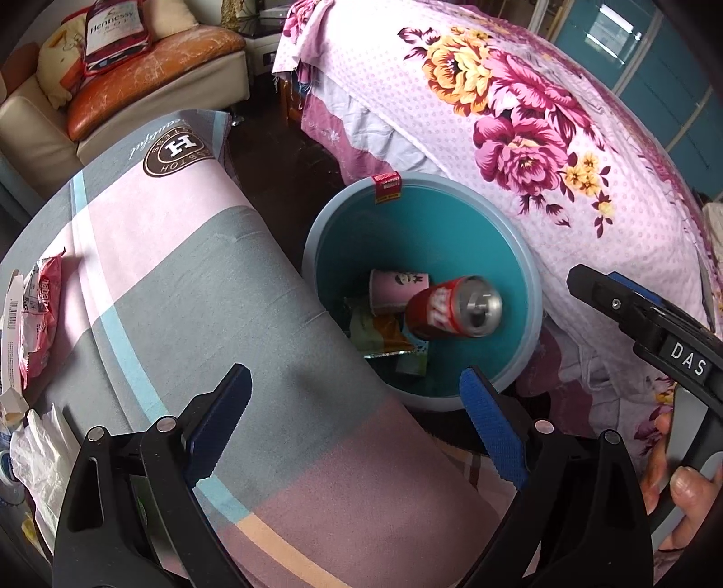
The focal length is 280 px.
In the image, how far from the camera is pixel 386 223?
0.319 m

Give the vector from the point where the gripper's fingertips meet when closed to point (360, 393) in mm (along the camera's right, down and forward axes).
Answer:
(4, 16, 8)

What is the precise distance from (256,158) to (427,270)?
2.541 ft

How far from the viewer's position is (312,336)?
146 mm

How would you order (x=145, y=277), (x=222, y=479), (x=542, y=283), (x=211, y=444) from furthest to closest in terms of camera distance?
(x=542, y=283)
(x=145, y=277)
(x=222, y=479)
(x=211, y=444)

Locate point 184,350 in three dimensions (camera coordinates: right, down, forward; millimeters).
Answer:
(-96, 31, 134)

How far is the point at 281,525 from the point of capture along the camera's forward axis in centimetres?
10.5

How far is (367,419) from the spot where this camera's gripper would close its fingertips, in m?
0.030

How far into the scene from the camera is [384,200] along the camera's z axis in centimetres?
28.4

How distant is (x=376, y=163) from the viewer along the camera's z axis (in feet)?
1.599

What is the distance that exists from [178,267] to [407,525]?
20.5 cm

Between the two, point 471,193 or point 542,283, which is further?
point 542,283

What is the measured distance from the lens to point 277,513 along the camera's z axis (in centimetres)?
10.8

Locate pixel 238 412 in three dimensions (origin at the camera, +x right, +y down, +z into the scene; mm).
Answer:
(-45, 46, 96)

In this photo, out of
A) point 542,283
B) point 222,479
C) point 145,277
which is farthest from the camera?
point 542,283

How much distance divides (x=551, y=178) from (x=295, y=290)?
1.014ft

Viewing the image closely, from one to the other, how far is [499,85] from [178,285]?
1.242ft

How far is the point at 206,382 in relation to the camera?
130mm

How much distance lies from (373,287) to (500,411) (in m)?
0.325

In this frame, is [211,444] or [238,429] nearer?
[211,444]

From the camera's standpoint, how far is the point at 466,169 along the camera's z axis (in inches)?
13.20

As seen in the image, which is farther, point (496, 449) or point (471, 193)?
point (471, 193)

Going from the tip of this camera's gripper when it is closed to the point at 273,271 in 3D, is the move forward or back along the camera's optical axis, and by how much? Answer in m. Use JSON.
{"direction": "forward", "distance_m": 0.027}

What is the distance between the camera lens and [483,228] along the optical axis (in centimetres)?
28.5

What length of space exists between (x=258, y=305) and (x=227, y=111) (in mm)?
1116

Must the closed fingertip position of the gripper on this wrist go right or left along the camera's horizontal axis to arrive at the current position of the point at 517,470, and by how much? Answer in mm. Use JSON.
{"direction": "right", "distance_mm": 48}

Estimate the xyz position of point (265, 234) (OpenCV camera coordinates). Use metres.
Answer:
(-0.058, -0.040, 0.174)
